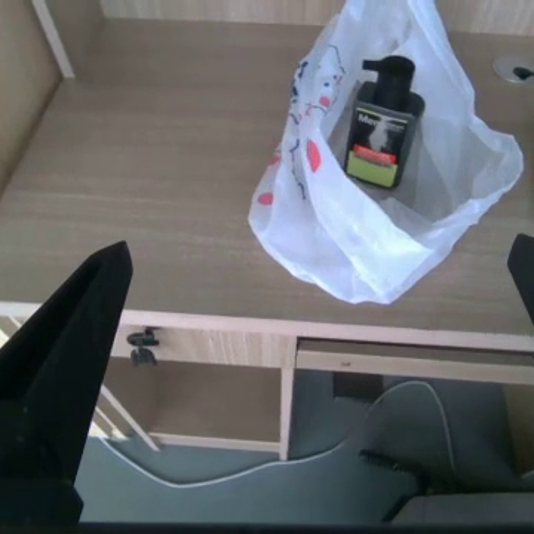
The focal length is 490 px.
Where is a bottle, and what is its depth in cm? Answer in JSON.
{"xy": [389, 106], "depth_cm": 43.8}
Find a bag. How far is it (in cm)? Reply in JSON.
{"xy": [359, 239], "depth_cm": 39.2}
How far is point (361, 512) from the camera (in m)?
0.985
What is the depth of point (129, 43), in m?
0.662
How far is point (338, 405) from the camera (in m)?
1.102
